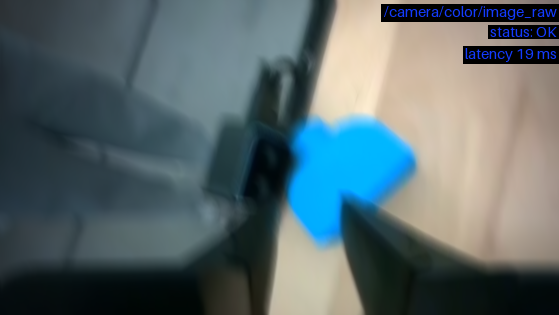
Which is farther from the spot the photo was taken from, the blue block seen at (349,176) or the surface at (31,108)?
surface at (31,108)
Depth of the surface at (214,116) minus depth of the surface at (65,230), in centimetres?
-29.0
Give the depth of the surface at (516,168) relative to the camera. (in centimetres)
13.3
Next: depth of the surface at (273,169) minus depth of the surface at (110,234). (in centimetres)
-126.3
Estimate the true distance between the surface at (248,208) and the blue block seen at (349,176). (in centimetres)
5.8
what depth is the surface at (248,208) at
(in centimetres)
15.5
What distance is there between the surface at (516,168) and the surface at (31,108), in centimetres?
75.5
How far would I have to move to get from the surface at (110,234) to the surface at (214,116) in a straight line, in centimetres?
81.2
